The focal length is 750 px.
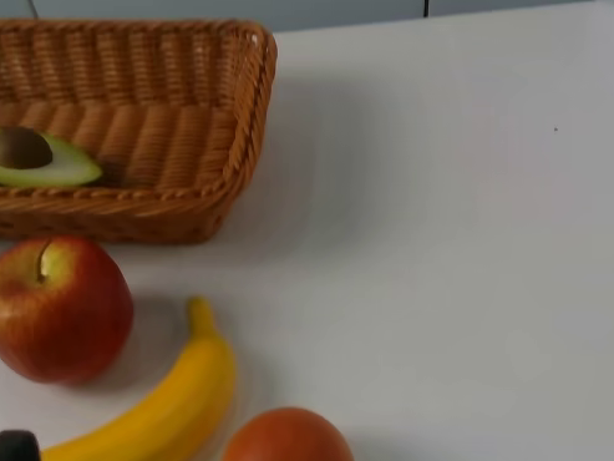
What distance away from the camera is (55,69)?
1.882ft

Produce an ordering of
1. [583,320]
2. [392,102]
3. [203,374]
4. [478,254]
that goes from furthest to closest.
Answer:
[392,102] > [478,254] > [583,320] > [203,374]

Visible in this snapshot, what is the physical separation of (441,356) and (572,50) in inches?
12.63

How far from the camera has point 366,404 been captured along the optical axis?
16.04 inches

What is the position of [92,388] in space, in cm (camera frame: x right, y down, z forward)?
(-12.2, 8.9, 42.5)

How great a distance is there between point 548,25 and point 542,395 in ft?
1.184

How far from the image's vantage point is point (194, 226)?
0.465 m

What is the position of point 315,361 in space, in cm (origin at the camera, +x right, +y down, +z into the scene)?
(0.5, 7.6, 42.8)

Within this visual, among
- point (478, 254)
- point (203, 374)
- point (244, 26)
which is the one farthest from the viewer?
point (244, 26)

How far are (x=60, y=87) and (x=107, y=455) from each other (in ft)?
1.056

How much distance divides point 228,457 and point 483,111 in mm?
340

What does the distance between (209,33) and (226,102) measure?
0.169ft

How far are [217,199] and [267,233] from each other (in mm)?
75

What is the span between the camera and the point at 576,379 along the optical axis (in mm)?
410

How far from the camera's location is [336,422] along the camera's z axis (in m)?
0.401

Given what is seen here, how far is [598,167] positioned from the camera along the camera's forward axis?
52.3 centimetres

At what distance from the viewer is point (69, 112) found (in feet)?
1.899

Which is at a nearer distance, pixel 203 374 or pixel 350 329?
pixel 203 374

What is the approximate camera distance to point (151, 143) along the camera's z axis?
550 mm

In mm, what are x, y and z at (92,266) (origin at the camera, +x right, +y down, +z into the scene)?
(-115, 19, 404)

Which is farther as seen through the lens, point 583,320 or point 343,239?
point 343,239

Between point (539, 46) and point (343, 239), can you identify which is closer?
point (343, 239)

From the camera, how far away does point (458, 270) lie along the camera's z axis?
46.7 centimetres
